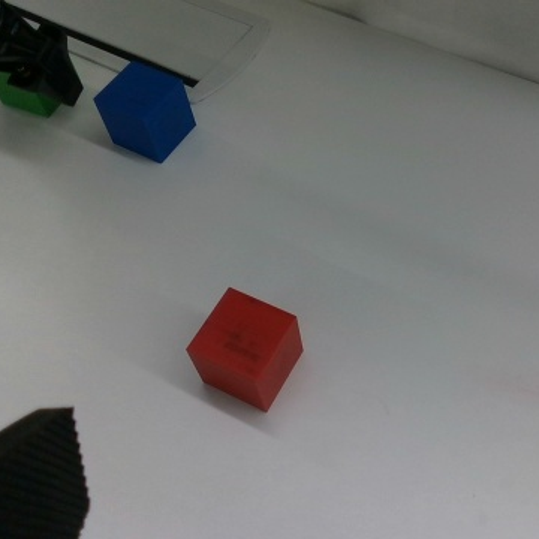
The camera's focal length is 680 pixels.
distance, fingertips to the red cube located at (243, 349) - 289 mm
